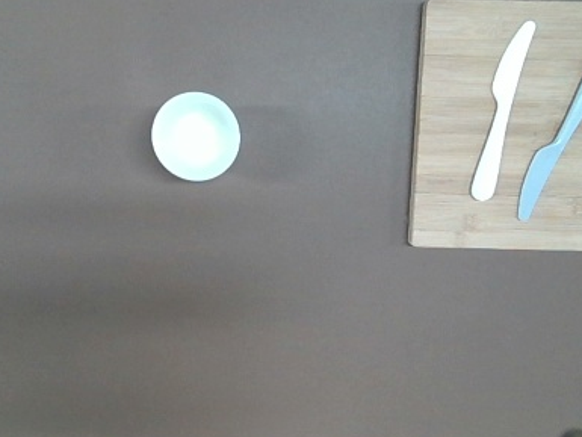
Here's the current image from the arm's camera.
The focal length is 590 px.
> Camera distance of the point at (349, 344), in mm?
619 mm
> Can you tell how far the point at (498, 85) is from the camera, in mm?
574 mm
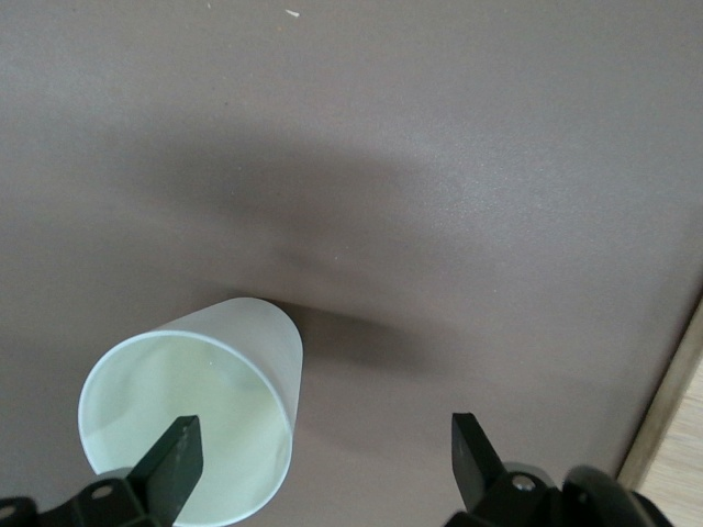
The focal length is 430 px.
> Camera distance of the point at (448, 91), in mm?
194 mm
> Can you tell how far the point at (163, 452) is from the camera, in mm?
122 mm
